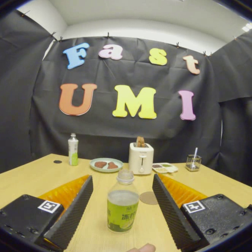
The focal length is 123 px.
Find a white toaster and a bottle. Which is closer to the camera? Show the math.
White toaster: pixel (141, 158), depth ~ 61.1 cm
Bottle: pixel (123, 201), depth ~ 16.5 cm
Compare the depths: 16.5 < 61.1
Closer: bottle
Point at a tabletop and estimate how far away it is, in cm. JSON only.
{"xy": [30, 178], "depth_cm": 35.7}
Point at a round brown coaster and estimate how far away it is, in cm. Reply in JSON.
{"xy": [148, 198], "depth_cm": 36.8}
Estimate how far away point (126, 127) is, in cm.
92.0
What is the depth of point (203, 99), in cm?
99.0
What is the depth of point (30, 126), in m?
0.80
